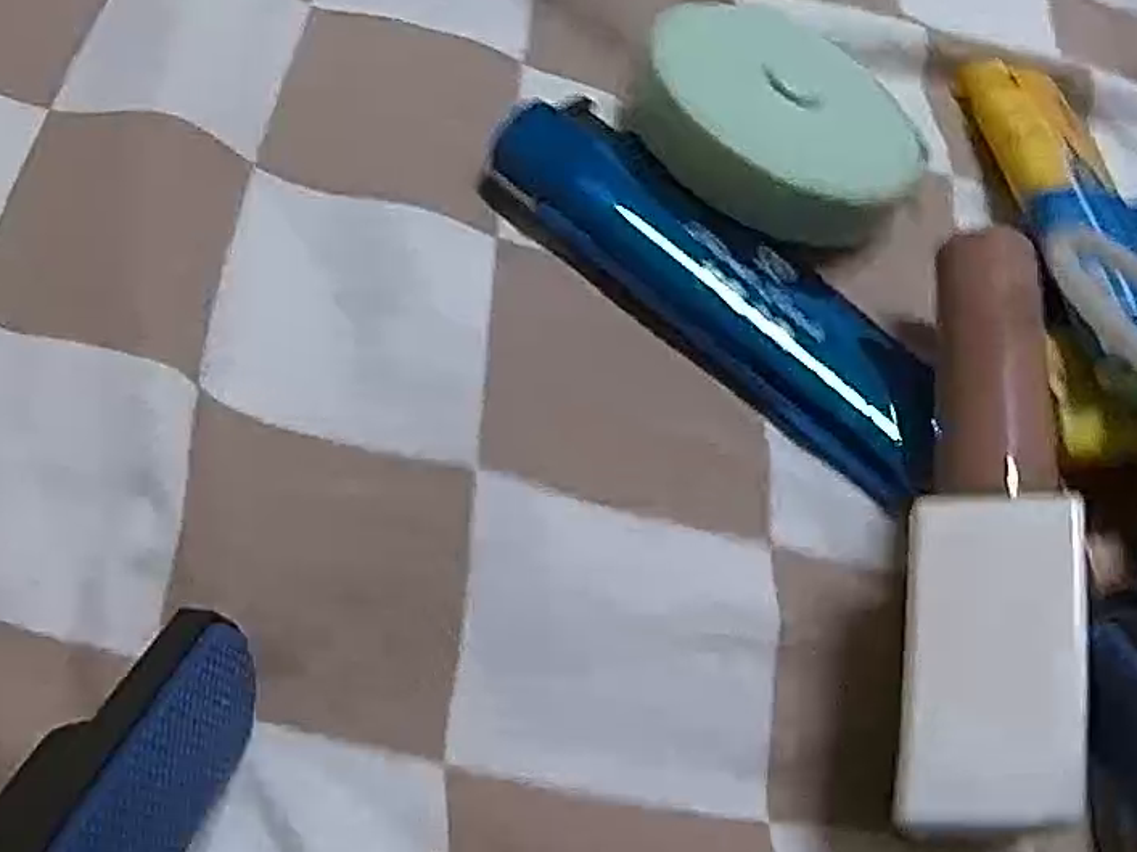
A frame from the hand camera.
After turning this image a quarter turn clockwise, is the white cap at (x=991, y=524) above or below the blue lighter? below
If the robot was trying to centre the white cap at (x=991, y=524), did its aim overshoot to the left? yes
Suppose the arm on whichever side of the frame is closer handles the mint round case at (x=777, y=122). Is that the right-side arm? yes
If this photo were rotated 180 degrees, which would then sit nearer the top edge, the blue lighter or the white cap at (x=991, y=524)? the white cap
